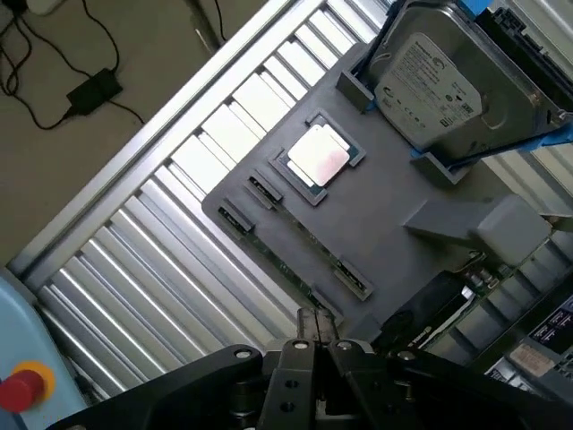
Question: How far away from the viewer does the spot at column 160, row 176 sit in cm? Number only.
Answer: 32.5

Question: Next, the distance between the ram near column 281, row 263 and the gray fixture near column 384, row 225. I need it in cm. Number only.
Answer: 9.8

Question: The spot at column 509, row 405 nearer to the lens than the gray fixture near column 384, row 225?
Answer: Yes

